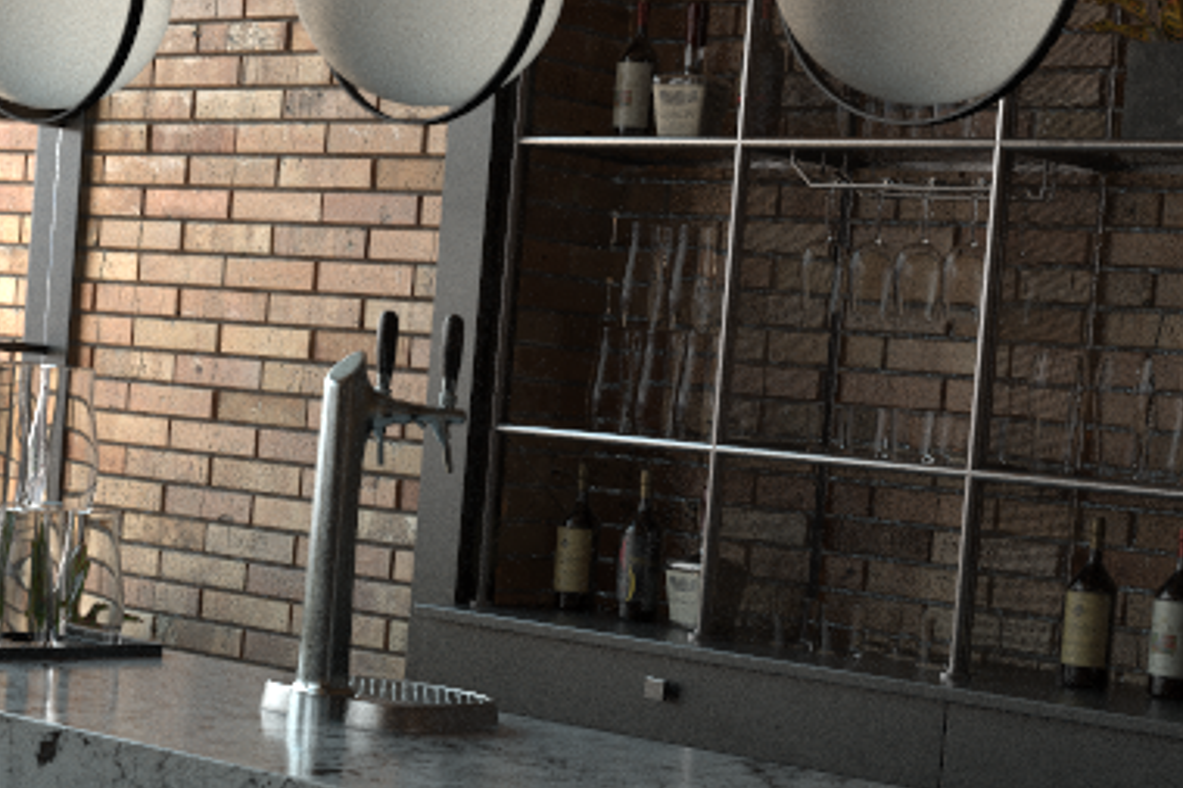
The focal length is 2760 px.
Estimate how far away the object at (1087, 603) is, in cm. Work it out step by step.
Edge pixels: (1097, 517), (1082, 691)
Actual span ≈ 30.4 cm
Apparent span = √((1097 - 1082)² + (691 - 517)²) = 175 px
Distance from the camera = focal length × actual span / apparent span = 2760 × 30.4 / 175 = 479.5 cm
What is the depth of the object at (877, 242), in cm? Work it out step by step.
Edge pixels: (883, 177), (873, 316)
Actual span ≈ 25.3 cm
Apparent span = √((883 - 873)² + (316 - 177)²) = 139 px
Distance from the camera = focal length × actual span / apparent span = 2760 × 25.3 / 139 = 502.4 cm
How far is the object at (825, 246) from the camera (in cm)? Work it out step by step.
Edge pixels: (831, 173), (822, 319)
Actual span ≈ 27.0 cm
Apparent span = √((831 - 822)² + (319 - 173)²) = 146 px
Distance from the camera = focal length × actual span / apparent span = 2760 × 27.0 / 146 = 510.4 cm
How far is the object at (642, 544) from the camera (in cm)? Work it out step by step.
Edge pixels: (645, 466), (645, 622)
Actual span ≈ 30.8 cm
Apparent span = 622 - 466 = 156 px
Distance from the camera = focal length × actual span / apparent span = 2760 × 30.8 / 156 = 544.9 cm
